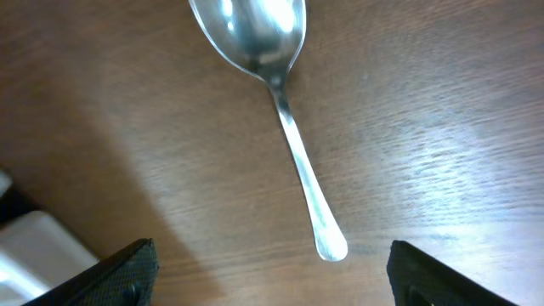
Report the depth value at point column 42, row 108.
Maybe 14.7 cm.

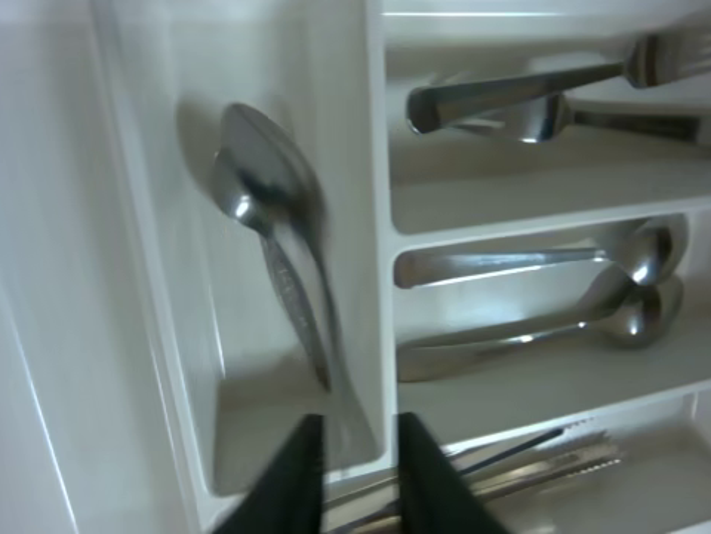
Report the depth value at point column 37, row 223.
Maybe 19.4 cm.

